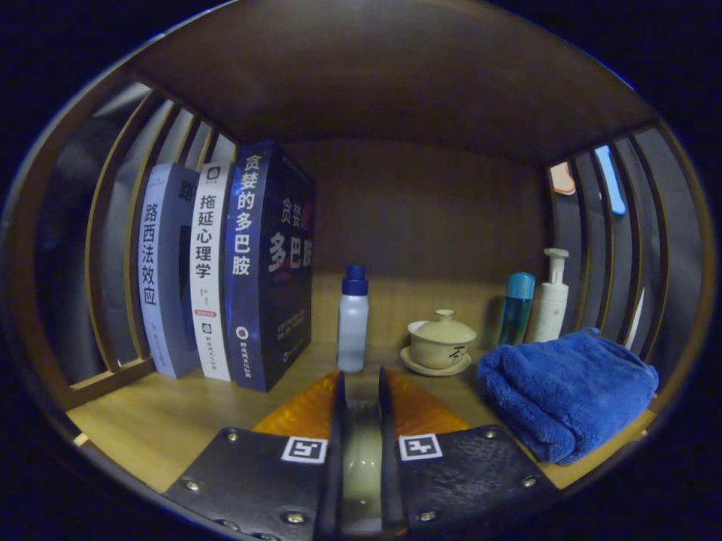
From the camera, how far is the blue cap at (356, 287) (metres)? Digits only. 0.254
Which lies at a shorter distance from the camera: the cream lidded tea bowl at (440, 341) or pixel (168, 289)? pixel (168, 289)
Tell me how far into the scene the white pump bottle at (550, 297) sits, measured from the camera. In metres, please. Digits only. 0.263
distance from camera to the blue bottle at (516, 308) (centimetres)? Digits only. 26.4
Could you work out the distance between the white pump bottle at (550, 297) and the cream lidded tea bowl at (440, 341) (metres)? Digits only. 0.186
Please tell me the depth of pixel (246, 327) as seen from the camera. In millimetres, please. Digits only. 192
